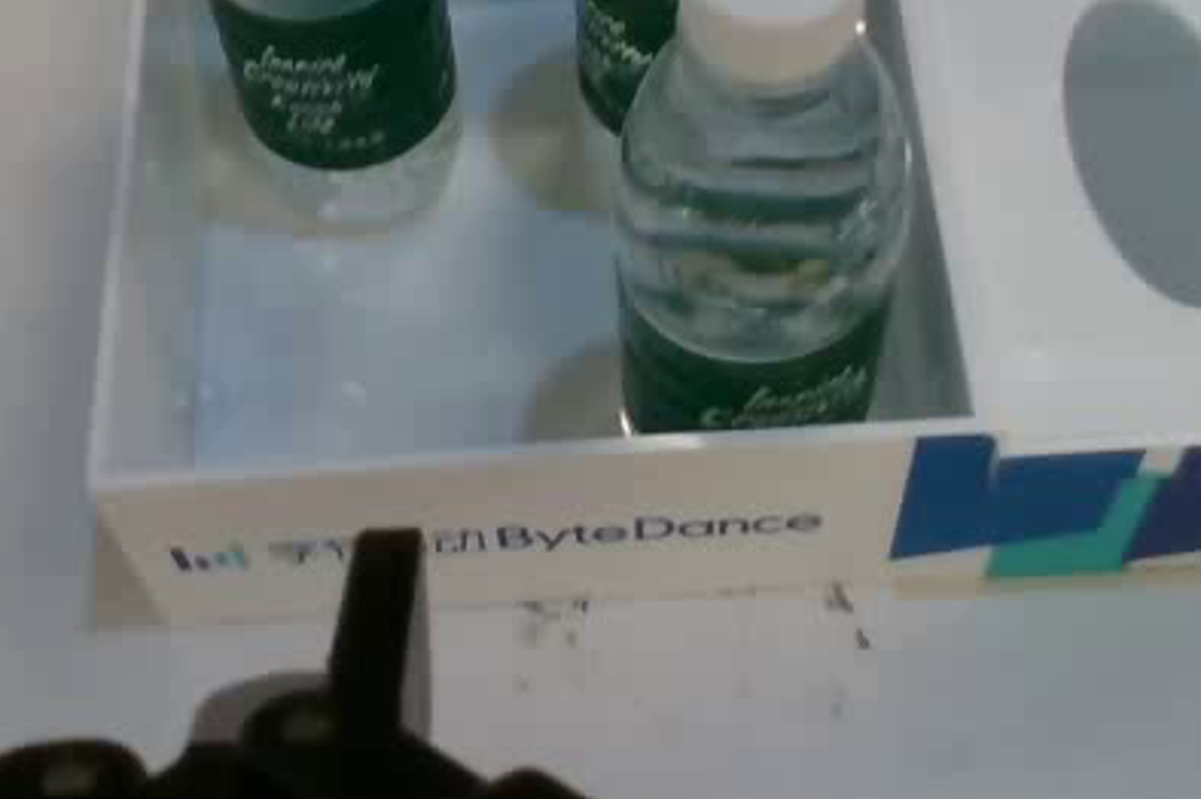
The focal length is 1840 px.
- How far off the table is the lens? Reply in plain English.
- The lens's height over the table is 43.7 centimeters.
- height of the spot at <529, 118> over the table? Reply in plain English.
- Measured up from the table, the spot at <529, 118> is at 0.0 centimeters.
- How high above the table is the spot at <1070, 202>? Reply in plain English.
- Relative to the table, the height of the spot at <1070, 202> is 7.5 centimeters.
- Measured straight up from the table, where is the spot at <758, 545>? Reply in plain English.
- Relative to the table, the height of the spot at <758, 545> is 2.7 centimeters.
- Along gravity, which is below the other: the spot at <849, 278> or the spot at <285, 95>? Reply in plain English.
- The one that's lower is the spot at <285, 95>.
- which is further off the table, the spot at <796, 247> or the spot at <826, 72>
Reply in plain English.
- Of the spot at <796, 247> and the spot at <826, 72>, the spot at <826, 72> is higher.
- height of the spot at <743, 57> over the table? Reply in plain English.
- Relative to the table, the height of the spot at <743, 57> is 17.8 centimeters.
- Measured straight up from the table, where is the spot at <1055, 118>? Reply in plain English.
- Measured up from the table, the spot at <1055, 118> is at 7.5 centimeters.
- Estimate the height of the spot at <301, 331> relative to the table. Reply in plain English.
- Relative to the table, the height of the spot at <301, 331> is 0.0 centimeters.
